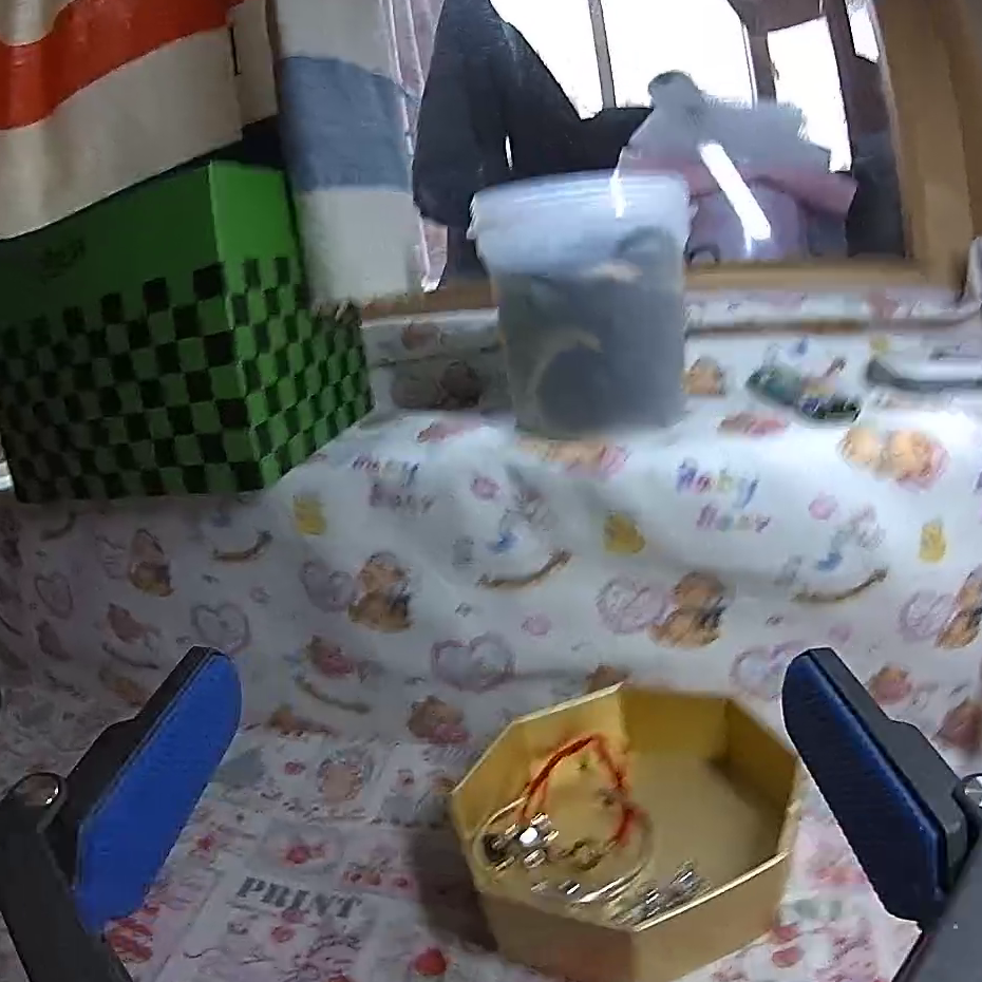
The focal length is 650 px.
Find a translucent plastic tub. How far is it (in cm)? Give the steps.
Location: (581, 255)
Edges: (575, 176), (605, 431)
Span in the image = √((605 - 575)² + (431 - 176)²) = 257 px
Physical span ≈ 10.2 cm
Depth = focal length × physical span / span in the image = 650 × 10.2 / 257 = 25.8 cm
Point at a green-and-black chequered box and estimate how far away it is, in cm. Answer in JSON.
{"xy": [153, 350], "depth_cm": 23.2}
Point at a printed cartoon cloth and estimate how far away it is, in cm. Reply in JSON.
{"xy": [305, 945], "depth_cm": 17.5}
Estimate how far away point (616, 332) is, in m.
0.246
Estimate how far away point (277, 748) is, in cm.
28.9
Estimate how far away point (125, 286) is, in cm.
22.4
